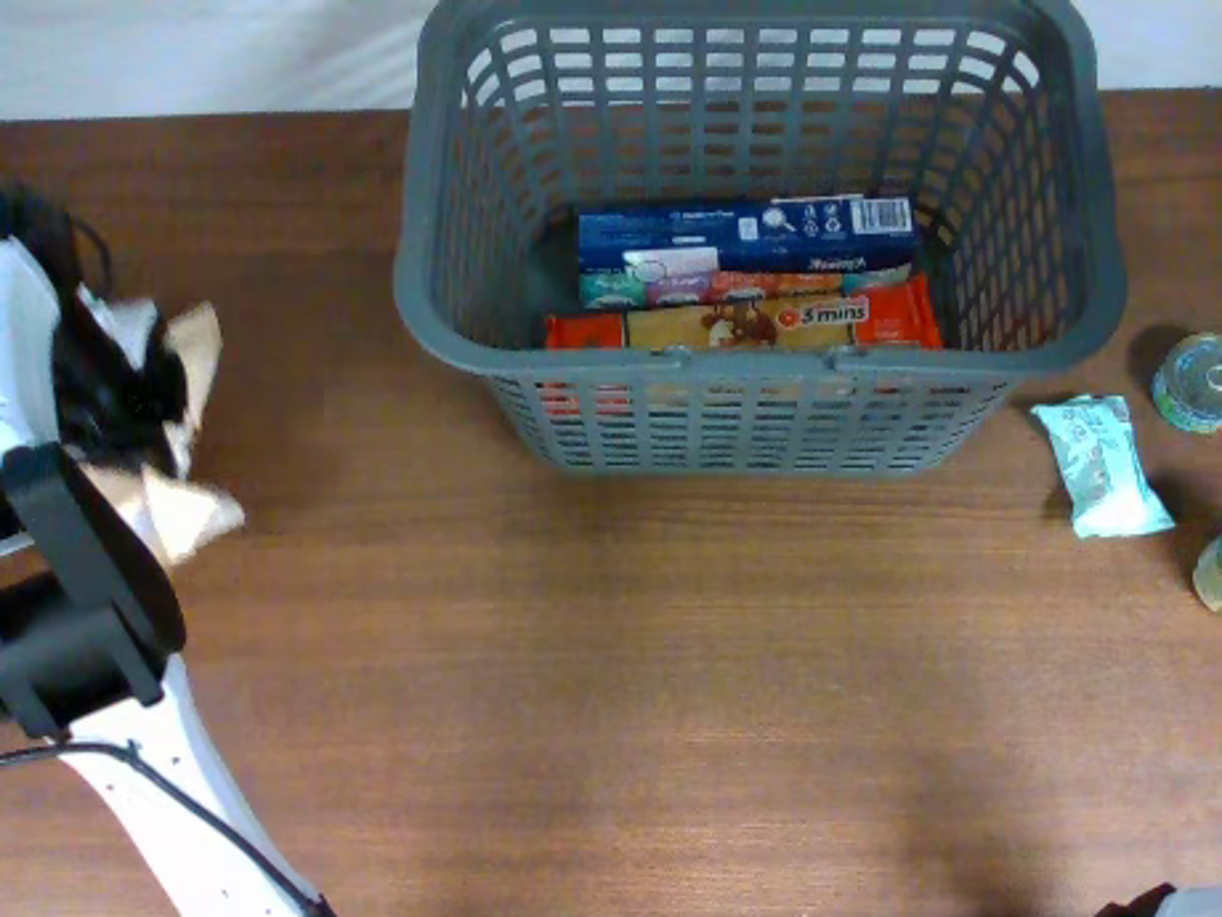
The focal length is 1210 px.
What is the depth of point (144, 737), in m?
0.599
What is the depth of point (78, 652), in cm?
57.2
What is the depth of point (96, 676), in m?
0.584
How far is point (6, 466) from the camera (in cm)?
54.5
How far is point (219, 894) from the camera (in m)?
0.640
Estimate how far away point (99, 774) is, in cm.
59.9
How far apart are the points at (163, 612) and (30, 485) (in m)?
0.092
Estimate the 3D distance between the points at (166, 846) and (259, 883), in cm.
5.5
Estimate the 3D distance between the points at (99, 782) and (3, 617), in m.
0.097
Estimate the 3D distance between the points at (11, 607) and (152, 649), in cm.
6.6
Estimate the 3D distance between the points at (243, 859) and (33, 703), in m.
0.140
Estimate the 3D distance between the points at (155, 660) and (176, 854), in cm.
11.0
